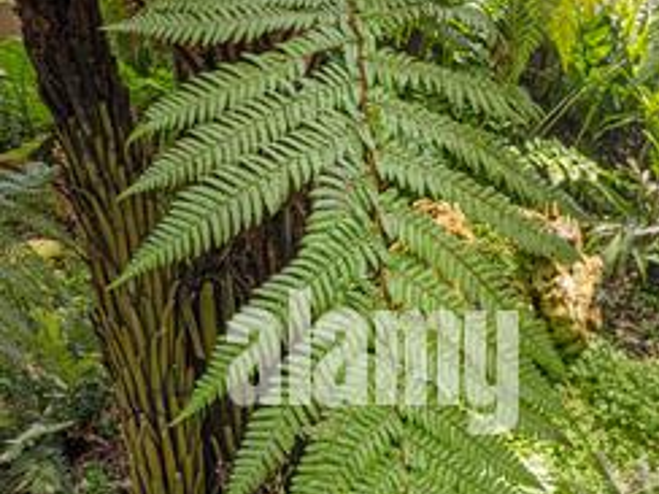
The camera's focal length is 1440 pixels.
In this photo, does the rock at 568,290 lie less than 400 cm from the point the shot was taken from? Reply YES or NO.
YES.

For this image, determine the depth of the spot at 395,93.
Roughly 123.5 cm.

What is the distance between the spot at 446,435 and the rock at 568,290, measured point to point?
Roughly 172.1 cm.

